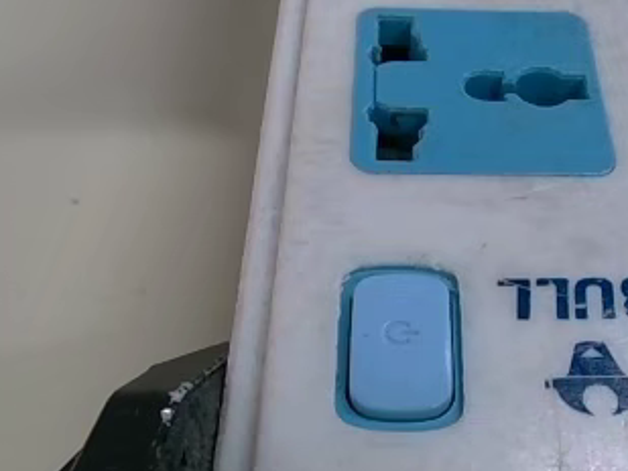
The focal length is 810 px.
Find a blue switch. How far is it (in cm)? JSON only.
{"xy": [401, 350], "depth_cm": 8.3}
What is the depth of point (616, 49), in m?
0.112
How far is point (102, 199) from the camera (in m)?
0.138
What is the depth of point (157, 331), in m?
0.125
